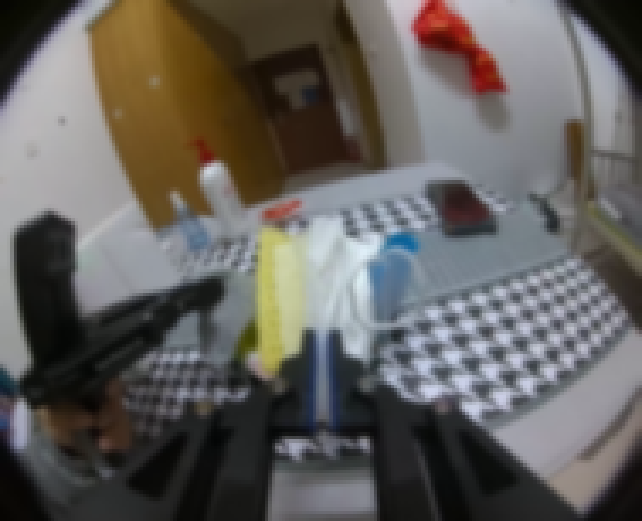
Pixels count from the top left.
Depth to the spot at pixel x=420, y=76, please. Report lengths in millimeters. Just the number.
876

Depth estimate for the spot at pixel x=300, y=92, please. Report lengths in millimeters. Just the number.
2948

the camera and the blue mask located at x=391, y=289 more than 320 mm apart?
No.

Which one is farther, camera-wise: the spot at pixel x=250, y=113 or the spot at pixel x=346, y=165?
spot at pixel x=346, y=165

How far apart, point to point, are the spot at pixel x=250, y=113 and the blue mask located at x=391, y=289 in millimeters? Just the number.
3099

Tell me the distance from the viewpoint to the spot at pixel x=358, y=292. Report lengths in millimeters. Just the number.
148

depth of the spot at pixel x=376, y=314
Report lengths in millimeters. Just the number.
149

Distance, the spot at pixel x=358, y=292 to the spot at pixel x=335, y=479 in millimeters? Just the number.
124

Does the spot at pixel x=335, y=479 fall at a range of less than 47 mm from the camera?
No.

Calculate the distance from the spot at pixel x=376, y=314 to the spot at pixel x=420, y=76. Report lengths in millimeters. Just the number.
1343

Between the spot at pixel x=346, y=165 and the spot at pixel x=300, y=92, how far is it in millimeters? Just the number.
1366

